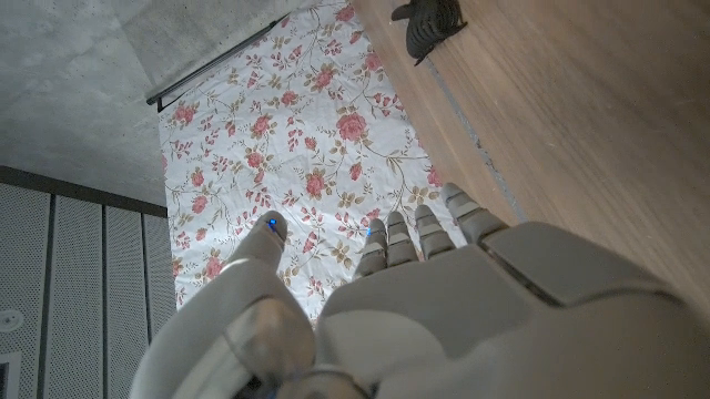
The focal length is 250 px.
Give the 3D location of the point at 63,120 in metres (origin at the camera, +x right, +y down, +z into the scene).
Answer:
(-1.133, -0.313, 0.979)

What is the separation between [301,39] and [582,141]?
34.11 inches

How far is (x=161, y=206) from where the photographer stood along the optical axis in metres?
1.595

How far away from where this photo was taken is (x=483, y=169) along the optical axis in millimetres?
316

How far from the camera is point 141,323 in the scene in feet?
4.190

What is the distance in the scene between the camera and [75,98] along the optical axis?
36.51 inches

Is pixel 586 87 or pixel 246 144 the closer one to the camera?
pixel 586 87

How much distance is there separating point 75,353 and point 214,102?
1.134m

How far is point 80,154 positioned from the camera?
1128mm

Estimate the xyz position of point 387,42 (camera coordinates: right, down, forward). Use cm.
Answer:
(7.9, -31.2, 51.3)

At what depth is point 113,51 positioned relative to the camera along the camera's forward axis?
33.24 inches

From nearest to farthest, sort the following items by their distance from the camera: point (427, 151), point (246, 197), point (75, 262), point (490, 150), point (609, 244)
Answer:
point (609, 244)
point (490, 150)
point (427, 151)
point (246, 197)
point (75, 262)

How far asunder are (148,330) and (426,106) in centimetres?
165.6

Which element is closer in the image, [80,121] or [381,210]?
[381,210]

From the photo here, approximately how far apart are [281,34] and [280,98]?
22.4cm

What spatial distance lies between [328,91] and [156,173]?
1222 millimetres

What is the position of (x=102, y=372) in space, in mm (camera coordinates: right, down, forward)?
(-1088, 676, 1088)

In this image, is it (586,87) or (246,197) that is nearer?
(586,87)

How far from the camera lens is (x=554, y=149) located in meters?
0.181

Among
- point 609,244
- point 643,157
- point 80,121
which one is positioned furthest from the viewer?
point 80,121

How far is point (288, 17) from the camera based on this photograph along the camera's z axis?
849mm

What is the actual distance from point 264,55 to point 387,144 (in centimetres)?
55.2

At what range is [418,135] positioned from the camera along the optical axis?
59.6cm
